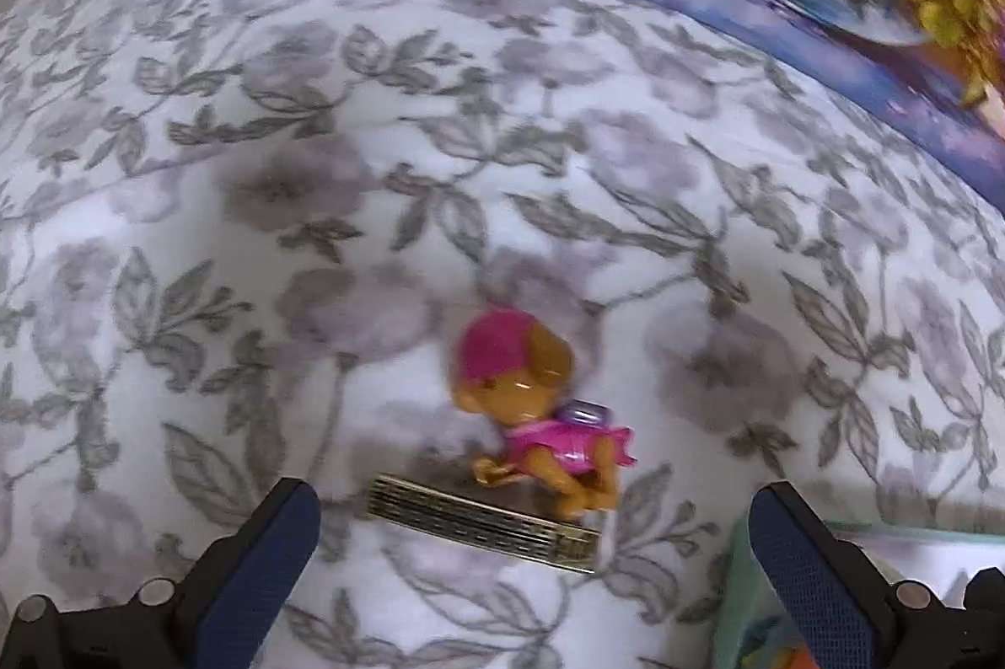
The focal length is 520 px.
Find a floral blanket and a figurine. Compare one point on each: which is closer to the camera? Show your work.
Floral blanket: pixel (181, 248), depth ~ 20.2 cm
Figurine: pixel (513, 370), depth ~ 16.9 cm
Depths: 16.9 < 20.2
Closer: figurine
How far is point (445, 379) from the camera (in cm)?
19.9
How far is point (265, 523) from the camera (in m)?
0.08
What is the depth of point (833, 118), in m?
0.29
